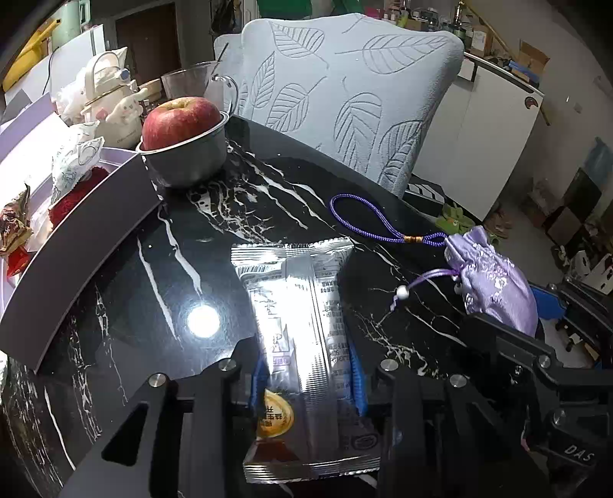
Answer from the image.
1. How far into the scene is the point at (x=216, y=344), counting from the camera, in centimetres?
approx. 12.2 centimetres
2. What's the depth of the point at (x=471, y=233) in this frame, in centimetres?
approx. 10.5 centimetres
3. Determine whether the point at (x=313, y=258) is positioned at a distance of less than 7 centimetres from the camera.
no
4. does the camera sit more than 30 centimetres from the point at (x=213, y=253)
no
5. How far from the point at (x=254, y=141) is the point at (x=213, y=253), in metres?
approx. 0.182 metres
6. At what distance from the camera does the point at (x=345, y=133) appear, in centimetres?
approx. 32.8 centimetres
